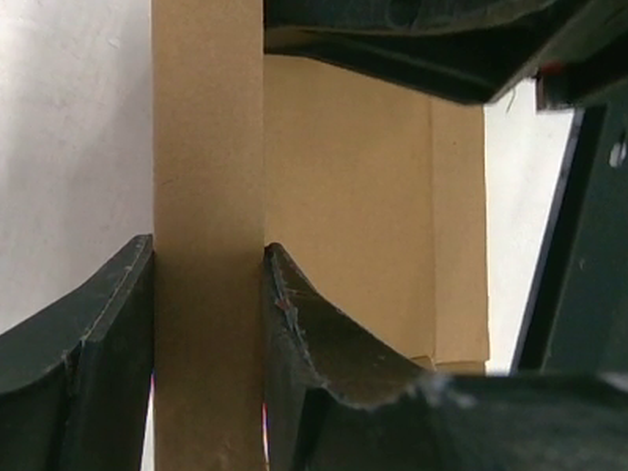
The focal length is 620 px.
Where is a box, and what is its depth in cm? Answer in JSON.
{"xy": [210, 100], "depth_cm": 13.5}
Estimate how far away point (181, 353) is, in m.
0.14
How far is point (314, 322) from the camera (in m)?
0.09
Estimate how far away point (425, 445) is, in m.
0.03
